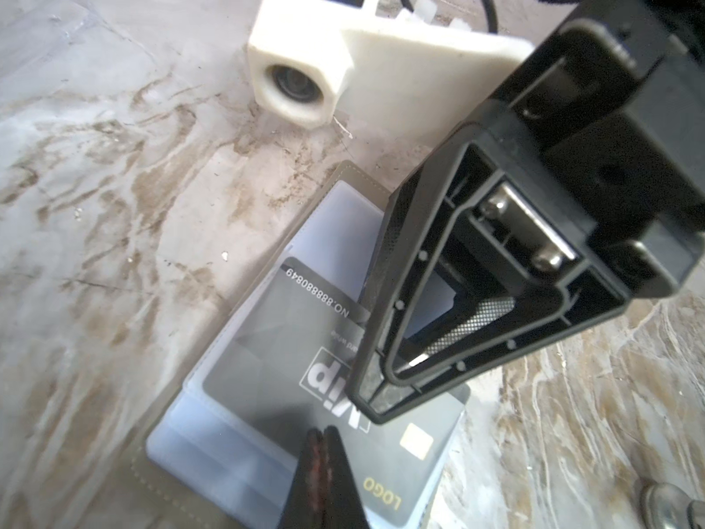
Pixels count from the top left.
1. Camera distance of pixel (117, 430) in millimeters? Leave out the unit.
87
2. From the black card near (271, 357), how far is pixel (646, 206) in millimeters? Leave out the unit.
116
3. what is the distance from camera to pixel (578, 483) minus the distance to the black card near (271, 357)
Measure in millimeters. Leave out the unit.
37
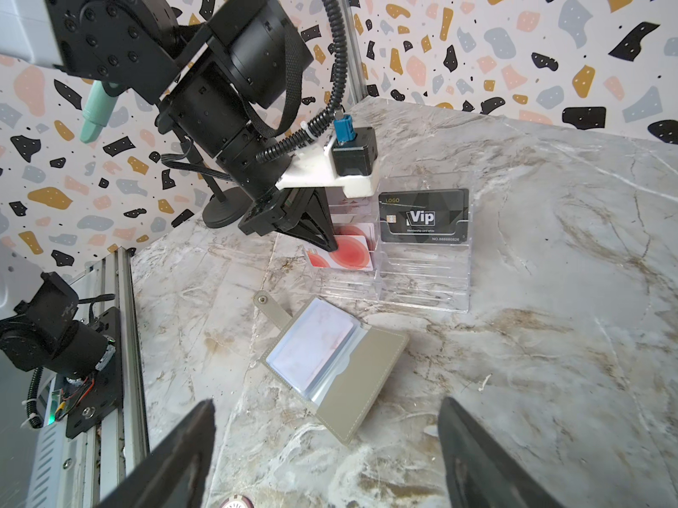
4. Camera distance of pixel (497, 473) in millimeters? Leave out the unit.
66
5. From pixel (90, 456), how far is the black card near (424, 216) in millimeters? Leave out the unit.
468
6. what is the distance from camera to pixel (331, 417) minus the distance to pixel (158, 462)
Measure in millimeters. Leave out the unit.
194
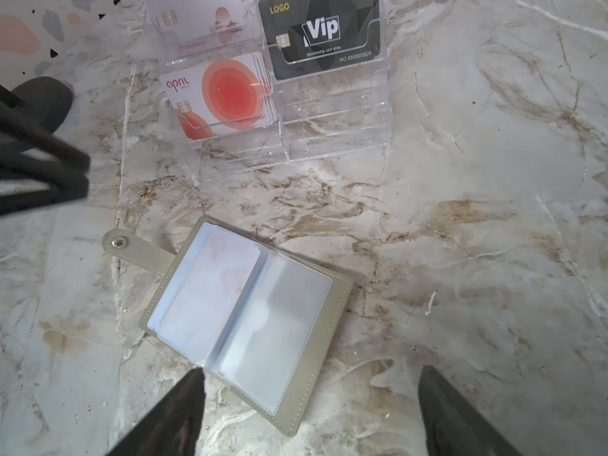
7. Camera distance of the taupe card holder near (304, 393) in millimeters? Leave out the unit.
180
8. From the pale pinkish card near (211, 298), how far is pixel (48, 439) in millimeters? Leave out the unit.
163
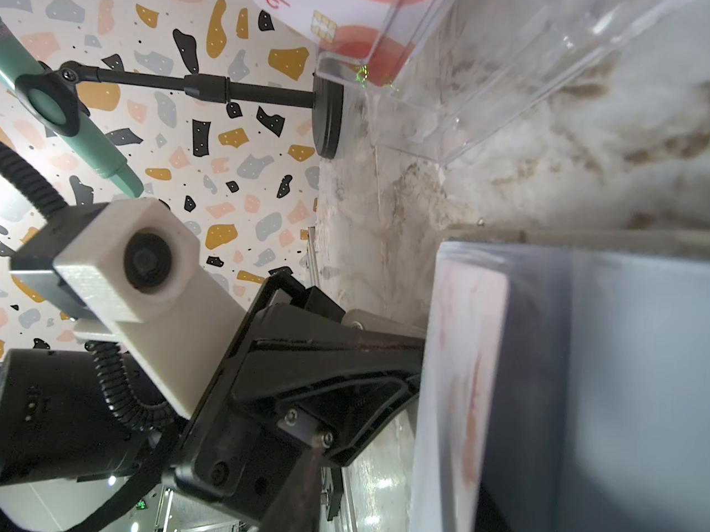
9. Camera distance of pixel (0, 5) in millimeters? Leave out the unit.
448
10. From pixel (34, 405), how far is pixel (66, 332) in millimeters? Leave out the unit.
663
